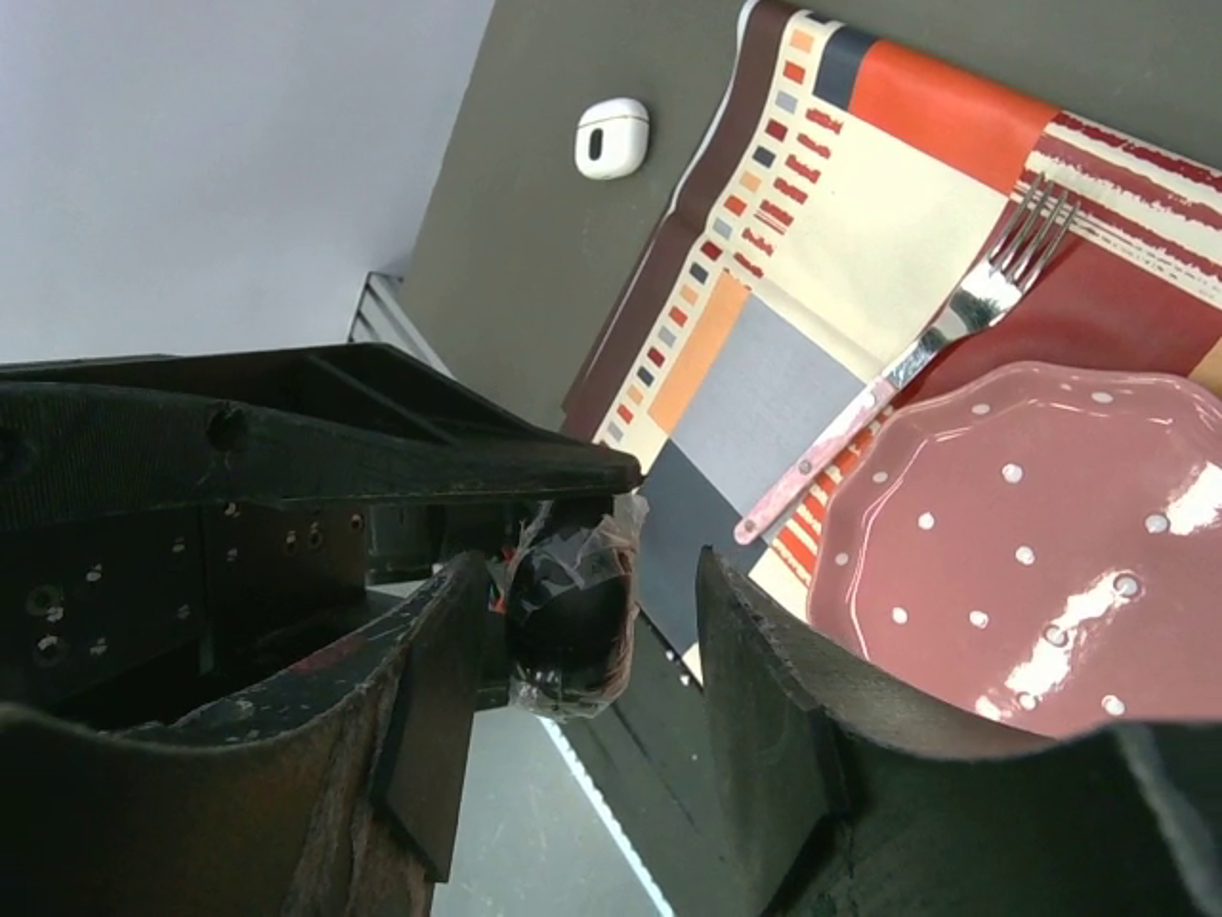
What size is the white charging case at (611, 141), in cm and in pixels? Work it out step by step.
Physical size ≈ 4.5 cm
Edge pixels: (611, 100), (611, 178)
Size in pixels = 178 - 100 = 78 px
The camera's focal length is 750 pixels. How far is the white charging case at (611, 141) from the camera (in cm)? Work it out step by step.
Distance from the camera = focal length * physical size / size in pixels = 750 * 4.5 / 78 = 43.3 cm
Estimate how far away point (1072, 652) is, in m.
0.28
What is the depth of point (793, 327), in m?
0.38
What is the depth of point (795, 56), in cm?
36.5
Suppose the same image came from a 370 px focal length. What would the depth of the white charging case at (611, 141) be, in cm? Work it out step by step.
Distance from the camera = focal length * physical size / size in pixels = 370 * 4.5 / 78 = 21.3 cm
